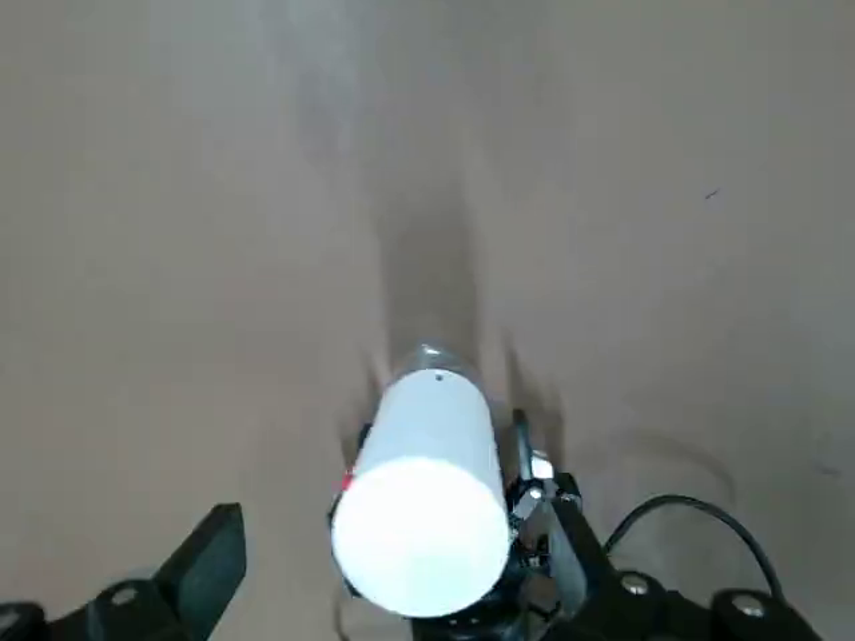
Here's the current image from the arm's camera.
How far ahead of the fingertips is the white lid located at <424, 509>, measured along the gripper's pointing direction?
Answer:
6 mm
